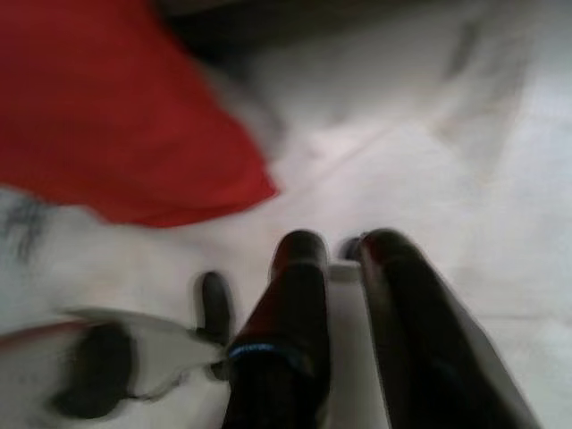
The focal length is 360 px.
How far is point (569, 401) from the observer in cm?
53.8

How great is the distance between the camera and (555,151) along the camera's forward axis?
548mm

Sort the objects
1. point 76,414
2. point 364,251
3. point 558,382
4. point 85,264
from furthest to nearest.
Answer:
point 85,264 > point 558,382 > point 76,414 > point 364,251

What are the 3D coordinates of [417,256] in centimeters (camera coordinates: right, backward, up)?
(2.9, -7.7, -1.0)

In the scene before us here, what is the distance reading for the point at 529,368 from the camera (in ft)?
1.803

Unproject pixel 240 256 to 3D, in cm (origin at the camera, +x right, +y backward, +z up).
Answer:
(-7.9, -64.9, -8.3)

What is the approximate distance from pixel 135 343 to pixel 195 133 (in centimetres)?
23.4

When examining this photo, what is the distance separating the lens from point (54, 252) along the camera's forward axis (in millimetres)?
814

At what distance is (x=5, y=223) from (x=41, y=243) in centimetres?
10.2

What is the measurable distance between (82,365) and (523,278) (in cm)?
59.8

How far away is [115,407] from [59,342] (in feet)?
0.278

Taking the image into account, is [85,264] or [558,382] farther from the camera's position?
[85,264]

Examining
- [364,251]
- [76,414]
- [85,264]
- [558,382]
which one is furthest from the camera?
[85,264]

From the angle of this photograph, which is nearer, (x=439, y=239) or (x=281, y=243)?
(x=281, y=243)

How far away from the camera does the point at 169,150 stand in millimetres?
386

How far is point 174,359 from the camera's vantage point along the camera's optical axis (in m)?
0.416

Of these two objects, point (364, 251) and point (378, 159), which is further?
point (378, 159)

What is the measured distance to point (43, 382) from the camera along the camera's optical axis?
11.69 inches

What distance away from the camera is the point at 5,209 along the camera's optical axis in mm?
831

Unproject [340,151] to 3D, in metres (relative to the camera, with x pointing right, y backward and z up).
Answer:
(0.097, -0.622, 0.103)

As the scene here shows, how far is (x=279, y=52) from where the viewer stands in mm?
745

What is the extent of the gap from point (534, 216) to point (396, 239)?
0.588 meters

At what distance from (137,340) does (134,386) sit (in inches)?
1.73
